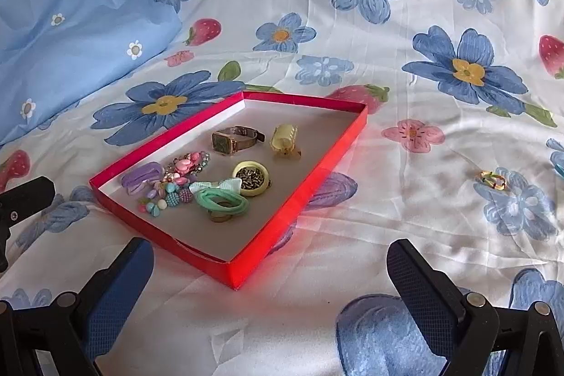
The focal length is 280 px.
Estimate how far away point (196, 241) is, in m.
0.21
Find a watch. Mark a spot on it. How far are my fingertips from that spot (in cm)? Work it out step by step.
Where the fingertips would meet: at (269, 235), depth ≈ 12.9 cm
Watch: at (225, 144), depth ≈ 32.4 cm
Ahead = object depth - fingertip depth = 32.4 - 12.9 = 19.5 cm
Right of the fingertips ≈ -5.0 cm
Down from the fingertips ≈ -5.1 cm
Distance = √(ahead² + right² + down²) = √(19.5² + (-5.0)² + (-5.1)²) = 20.8 cm
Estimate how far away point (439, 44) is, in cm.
48.9
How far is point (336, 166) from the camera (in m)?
0.28
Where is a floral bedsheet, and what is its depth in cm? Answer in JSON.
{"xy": [486, 60], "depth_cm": 44.9}
